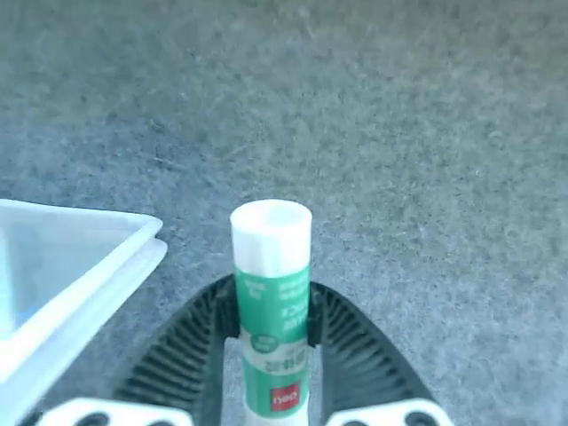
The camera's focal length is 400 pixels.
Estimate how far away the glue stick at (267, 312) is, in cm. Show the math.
True span ~ 2.0 cm
Edge pixels: (240, 312), (307, 312)
Span in pixels = 307 - 240 = 67 px
Distance = focal length * true span / span in pixels = 400 * 2.0 / 67 = 11.9 cm
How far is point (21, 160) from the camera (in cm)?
29.0
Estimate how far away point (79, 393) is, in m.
0.248
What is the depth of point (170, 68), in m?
0.301
